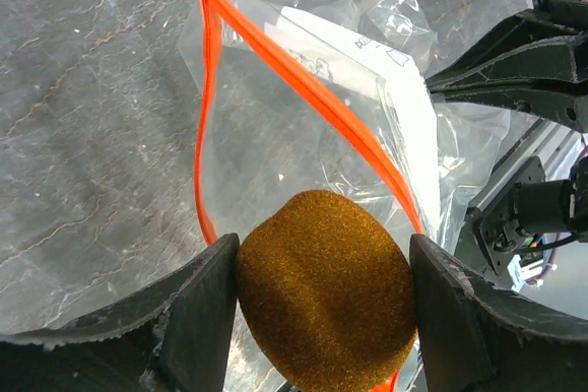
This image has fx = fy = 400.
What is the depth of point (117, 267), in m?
0.21
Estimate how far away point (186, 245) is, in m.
0.24
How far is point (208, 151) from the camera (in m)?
0.26
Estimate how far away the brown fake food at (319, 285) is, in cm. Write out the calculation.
Actual size ≈ 6.2 cm
Edge pixels: (266, 221), (392, 373)
Size in the image = √((392 − 266)² + (373 − 221)²) = 197 px
Distance = focal length × actual size ÷ size in the image = 400 × 6.2 ÷ 197 = 12.6 cm
